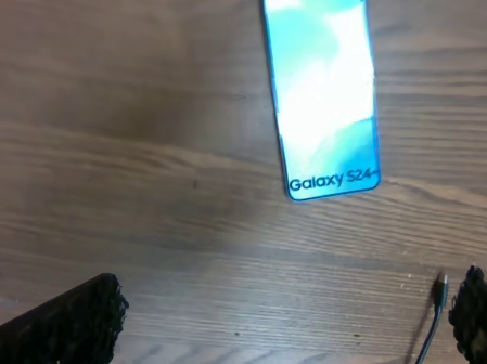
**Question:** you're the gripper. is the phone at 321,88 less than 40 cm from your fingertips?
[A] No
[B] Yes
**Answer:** B

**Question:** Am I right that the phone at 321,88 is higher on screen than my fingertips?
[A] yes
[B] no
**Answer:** A

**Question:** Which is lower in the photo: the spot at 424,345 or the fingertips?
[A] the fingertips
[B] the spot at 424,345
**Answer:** B

